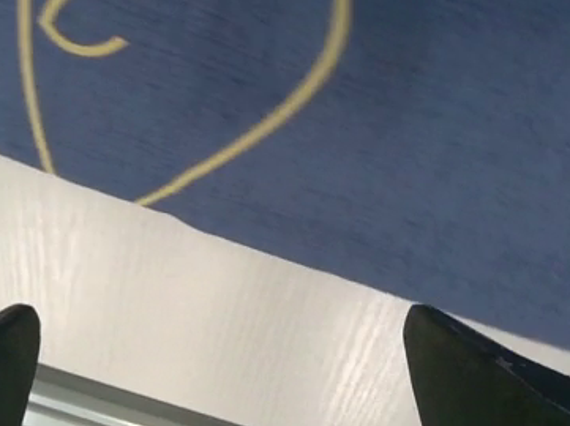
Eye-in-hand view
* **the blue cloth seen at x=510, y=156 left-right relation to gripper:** right
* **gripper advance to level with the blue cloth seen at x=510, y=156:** 8cm
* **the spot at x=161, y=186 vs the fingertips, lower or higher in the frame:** higher
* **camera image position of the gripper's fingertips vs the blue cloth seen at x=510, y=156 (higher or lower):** lower
